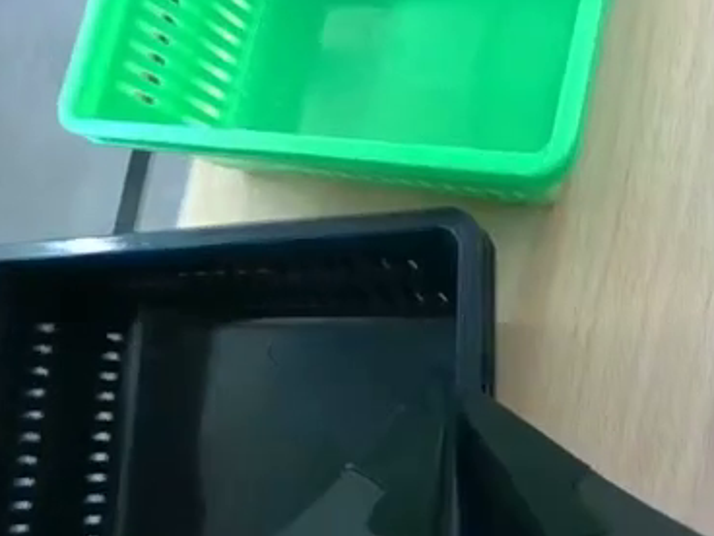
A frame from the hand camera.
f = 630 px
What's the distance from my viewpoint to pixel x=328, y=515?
It's 6 centimetres away.
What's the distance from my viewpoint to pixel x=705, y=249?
It's 18 centimetres away.
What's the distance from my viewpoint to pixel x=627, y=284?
It's 18 centimetres away.
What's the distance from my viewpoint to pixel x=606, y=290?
It's 19 centimetres away.
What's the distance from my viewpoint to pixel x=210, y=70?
It's 24 centimetres away.
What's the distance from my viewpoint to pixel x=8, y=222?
It's 187 centimetres away.
